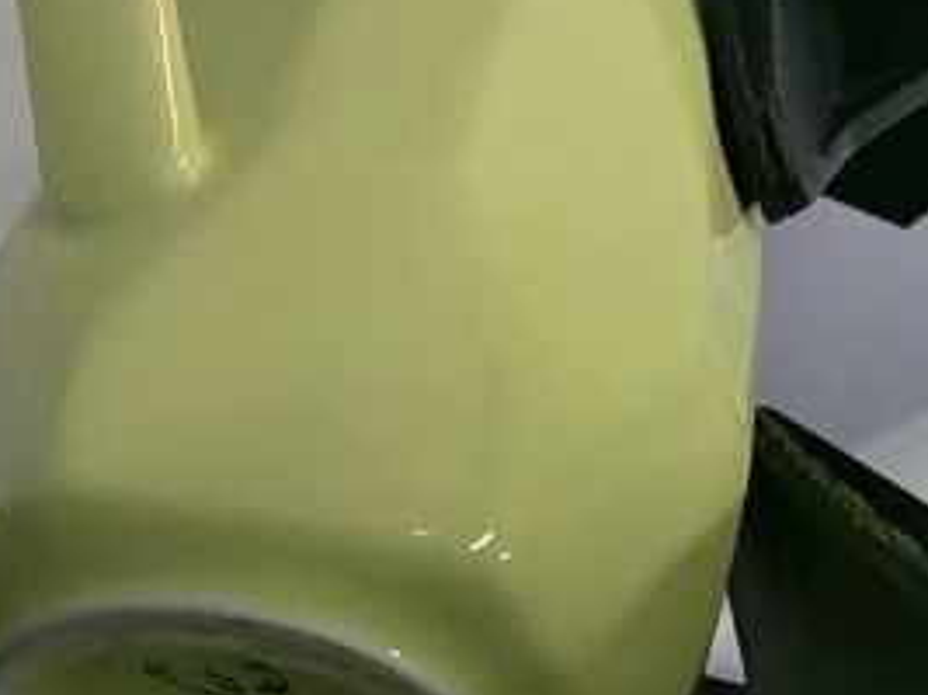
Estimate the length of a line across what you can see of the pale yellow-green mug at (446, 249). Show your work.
Actual span ≈ 6.9 cm
Edges: (27, 214), (754, 276)
Span in pixels = √((754 − 27)² + (276 − 214)²) = 730 px
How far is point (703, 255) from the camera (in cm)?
12.2
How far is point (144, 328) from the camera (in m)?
0.100
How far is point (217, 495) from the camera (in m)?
0.093
